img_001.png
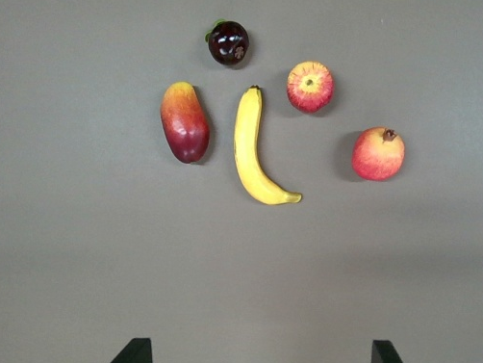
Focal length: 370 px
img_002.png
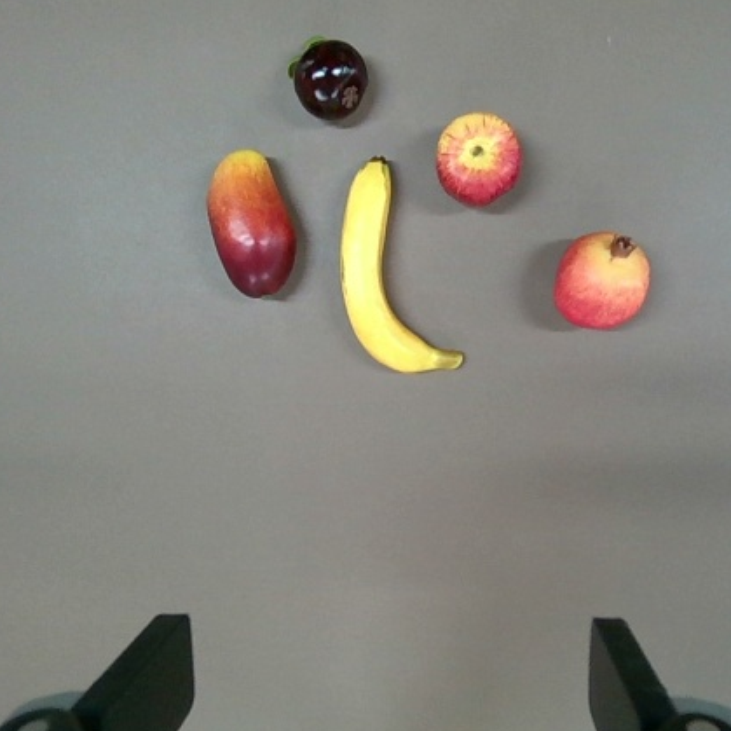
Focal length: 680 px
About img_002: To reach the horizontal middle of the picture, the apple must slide left.
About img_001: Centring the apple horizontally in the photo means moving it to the left.
